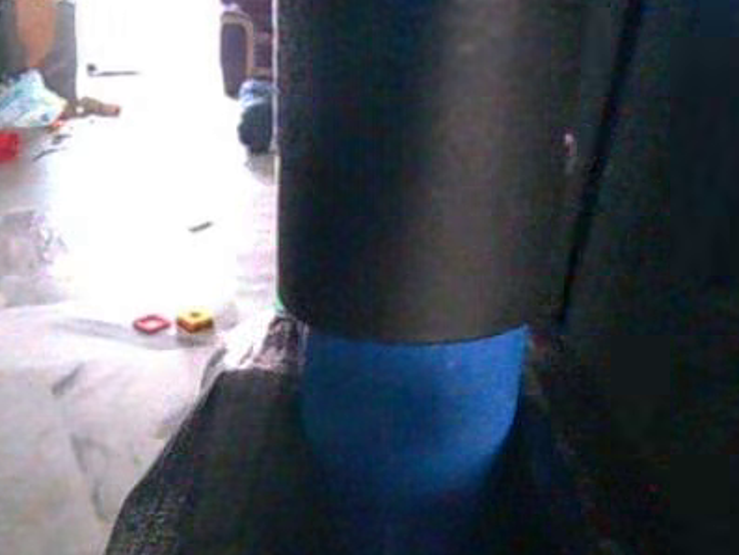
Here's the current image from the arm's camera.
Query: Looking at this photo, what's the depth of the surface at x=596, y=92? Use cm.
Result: 71.0 cm or so.
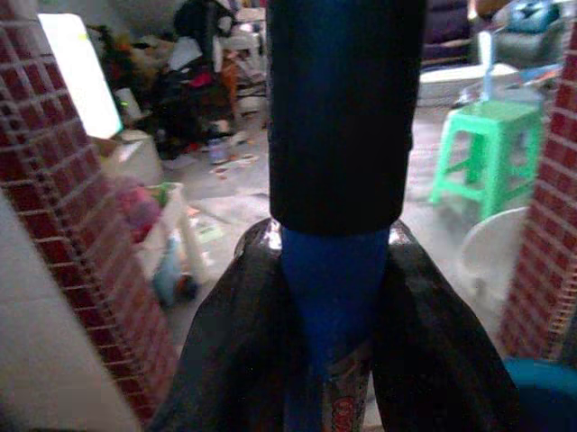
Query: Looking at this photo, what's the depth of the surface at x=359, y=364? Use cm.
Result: 7.7 cm or so.
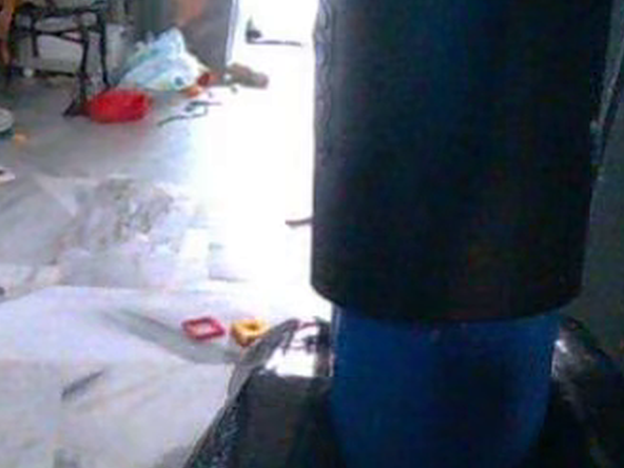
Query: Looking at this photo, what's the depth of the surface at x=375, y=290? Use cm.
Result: 6.1 cm or so.
